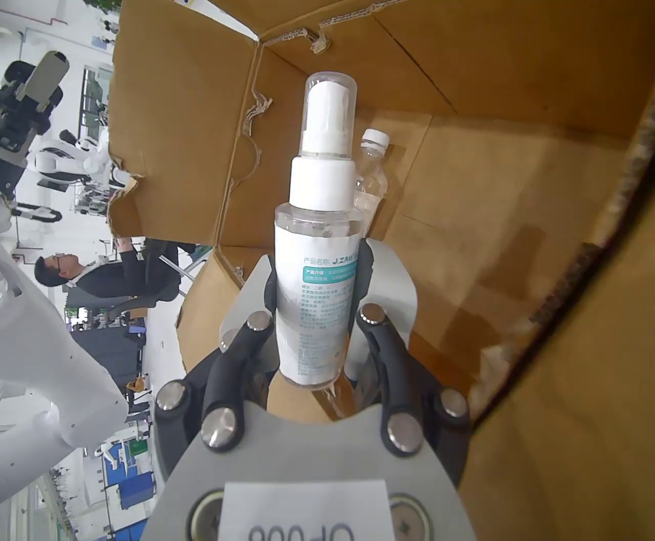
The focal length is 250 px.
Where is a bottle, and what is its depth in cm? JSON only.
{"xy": [319, 228], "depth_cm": 9.9}
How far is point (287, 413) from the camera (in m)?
0.16
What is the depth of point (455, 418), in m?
0.06
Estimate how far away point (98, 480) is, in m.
3.74
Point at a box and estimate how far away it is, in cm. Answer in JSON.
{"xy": [508, 109], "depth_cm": 18.8}
